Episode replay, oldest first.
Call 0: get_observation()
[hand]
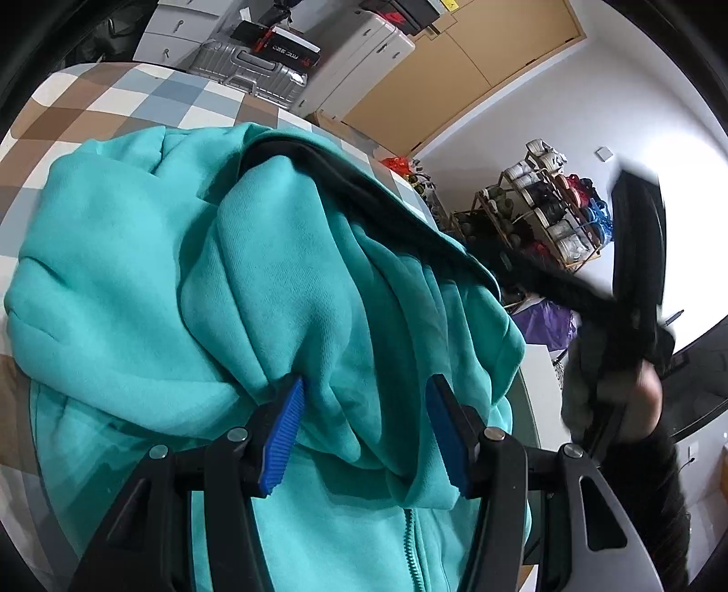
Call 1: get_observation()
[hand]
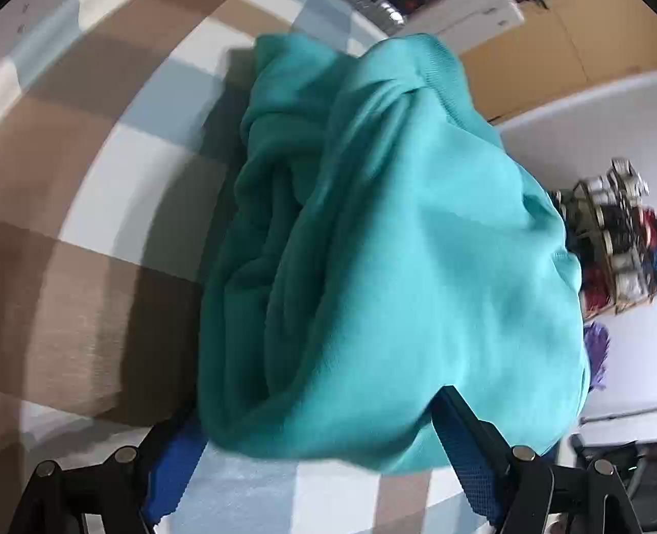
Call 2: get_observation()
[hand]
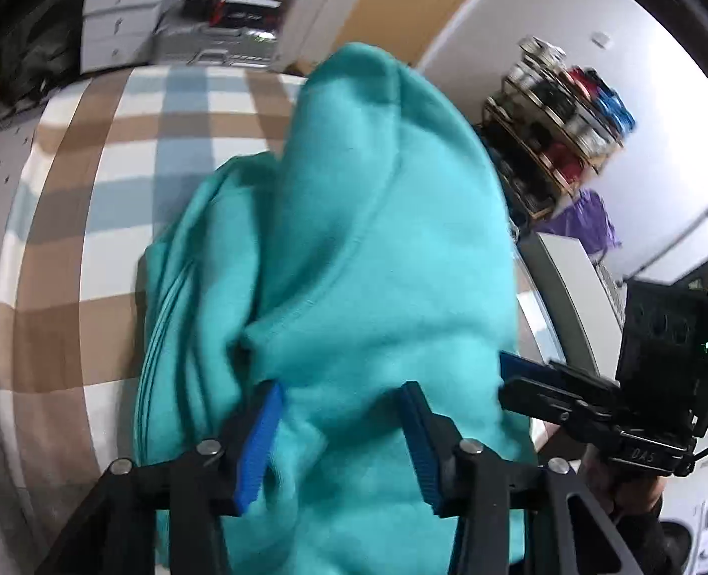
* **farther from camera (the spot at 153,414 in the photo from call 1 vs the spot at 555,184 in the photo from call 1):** the spot at 555,184 in the photo from call 1
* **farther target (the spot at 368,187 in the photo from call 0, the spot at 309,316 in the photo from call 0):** the spot at 368,187 in the photo from call 0
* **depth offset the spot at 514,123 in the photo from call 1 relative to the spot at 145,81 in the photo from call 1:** 62 in
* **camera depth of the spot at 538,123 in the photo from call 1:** 62 in
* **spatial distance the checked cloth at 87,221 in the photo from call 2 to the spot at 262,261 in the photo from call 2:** 6 in
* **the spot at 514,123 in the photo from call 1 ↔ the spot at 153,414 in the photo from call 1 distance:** 94 in
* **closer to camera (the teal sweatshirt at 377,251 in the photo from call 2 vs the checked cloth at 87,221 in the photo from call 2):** the teal sweatshirt
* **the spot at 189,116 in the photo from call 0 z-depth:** 8 in
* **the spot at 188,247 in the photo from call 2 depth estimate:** 6 in
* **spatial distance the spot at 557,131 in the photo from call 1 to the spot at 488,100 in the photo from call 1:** 19 in
